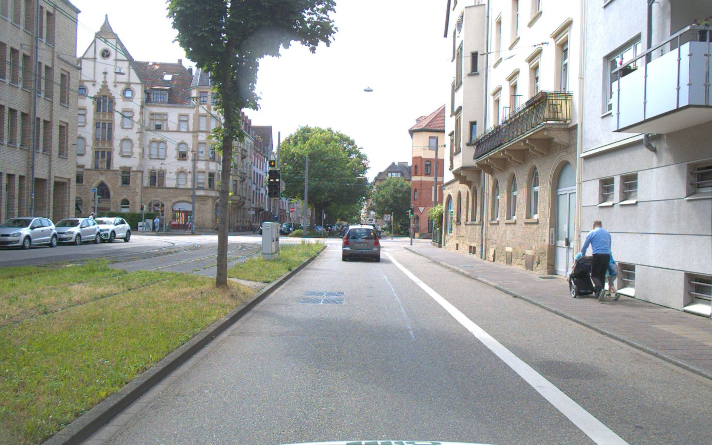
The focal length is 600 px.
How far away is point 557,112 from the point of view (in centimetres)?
1842

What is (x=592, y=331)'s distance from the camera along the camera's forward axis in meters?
9.57

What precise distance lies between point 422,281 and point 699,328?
8.72 m

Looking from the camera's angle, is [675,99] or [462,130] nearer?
[675,99]

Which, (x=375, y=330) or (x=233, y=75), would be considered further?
(x=233, y=75)

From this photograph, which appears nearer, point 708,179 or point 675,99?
point 675,99

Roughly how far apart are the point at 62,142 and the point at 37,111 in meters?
3.95

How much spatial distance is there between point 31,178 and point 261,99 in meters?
28.6

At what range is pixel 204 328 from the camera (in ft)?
26.9

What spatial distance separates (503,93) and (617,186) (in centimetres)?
1301

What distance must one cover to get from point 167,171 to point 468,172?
55.7 meters

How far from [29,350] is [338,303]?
633 centimetres

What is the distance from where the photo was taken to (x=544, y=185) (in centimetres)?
2092

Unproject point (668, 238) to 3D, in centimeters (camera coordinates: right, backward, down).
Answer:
(644, -1259, 39)

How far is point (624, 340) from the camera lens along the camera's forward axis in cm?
891

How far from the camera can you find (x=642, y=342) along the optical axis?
8506 millimetres

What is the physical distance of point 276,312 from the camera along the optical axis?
10628 mm

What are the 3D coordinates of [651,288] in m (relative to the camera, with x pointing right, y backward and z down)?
(6.40, -13.21, 1.47)

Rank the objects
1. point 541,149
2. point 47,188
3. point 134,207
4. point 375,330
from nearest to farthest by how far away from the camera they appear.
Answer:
point 375,330, point 541,149, point 47,188, point 134,207

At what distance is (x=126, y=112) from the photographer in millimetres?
76793

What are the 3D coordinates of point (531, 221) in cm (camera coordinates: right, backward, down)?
(631, -2224, 11)

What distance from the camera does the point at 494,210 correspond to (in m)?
29.1

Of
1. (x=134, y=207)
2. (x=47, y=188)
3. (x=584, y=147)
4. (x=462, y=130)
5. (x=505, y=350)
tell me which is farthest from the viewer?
(x=134, y=207)
